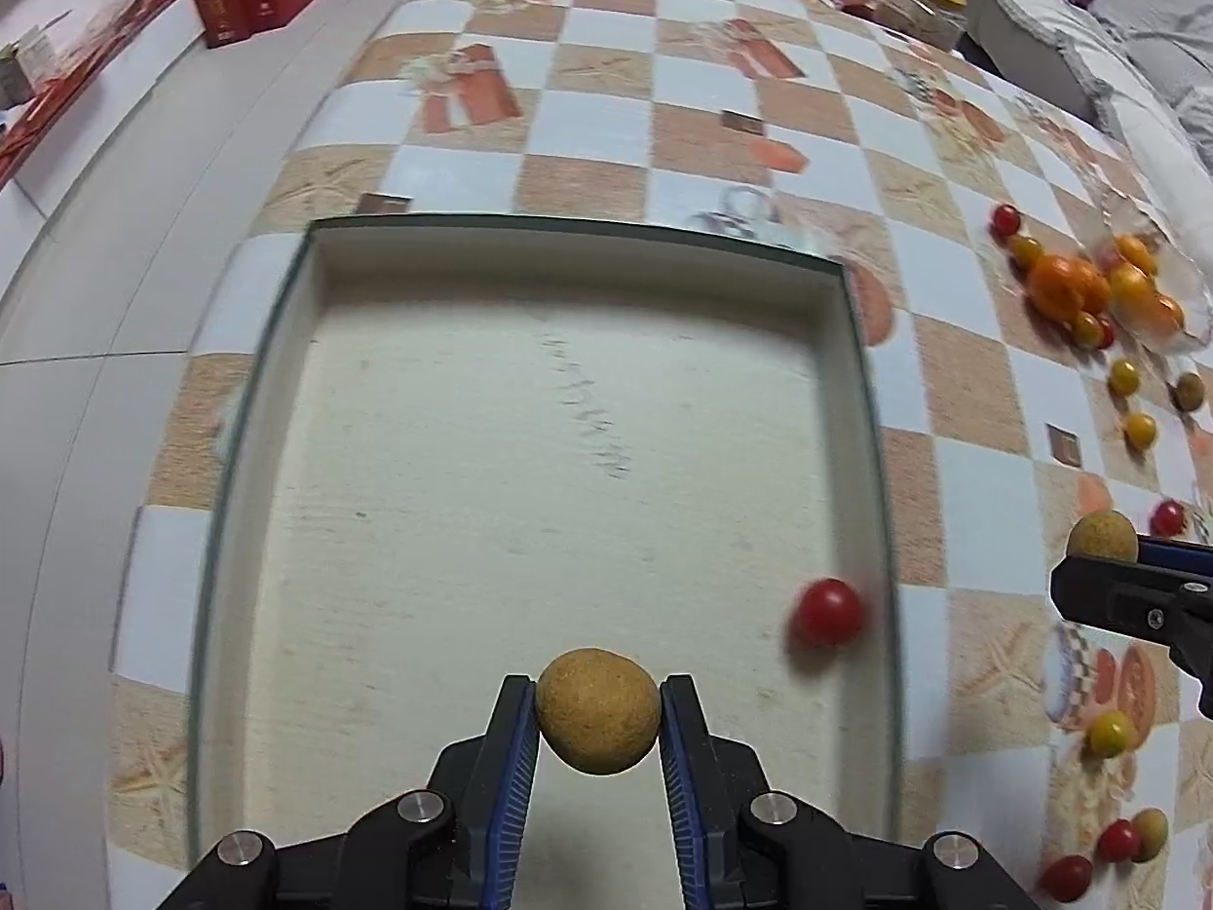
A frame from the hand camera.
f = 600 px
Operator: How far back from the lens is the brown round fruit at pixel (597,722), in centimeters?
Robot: 10.4 centimeters
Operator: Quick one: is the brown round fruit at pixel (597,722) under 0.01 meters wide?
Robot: no
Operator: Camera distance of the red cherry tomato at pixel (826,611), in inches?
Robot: 7.0 inches
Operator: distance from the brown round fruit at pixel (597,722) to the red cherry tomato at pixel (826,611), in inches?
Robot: 4.1 inches
